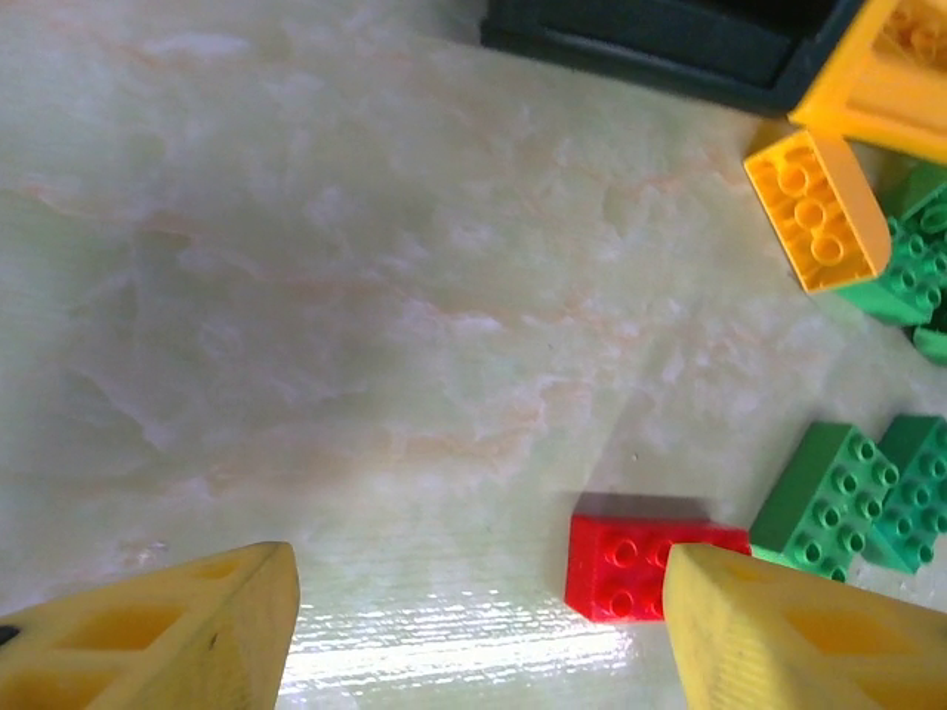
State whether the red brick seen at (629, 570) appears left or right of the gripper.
right
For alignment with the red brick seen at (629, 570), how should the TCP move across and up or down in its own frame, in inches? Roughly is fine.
2 inches right, then 3 inches down
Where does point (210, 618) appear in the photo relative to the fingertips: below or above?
below
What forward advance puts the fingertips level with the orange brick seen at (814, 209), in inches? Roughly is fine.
7 inches
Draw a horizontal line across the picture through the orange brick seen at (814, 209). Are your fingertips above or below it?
below
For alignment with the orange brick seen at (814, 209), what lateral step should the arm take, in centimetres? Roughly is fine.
13 centimetres right
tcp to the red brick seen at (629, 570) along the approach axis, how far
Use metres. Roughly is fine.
0.07 metres
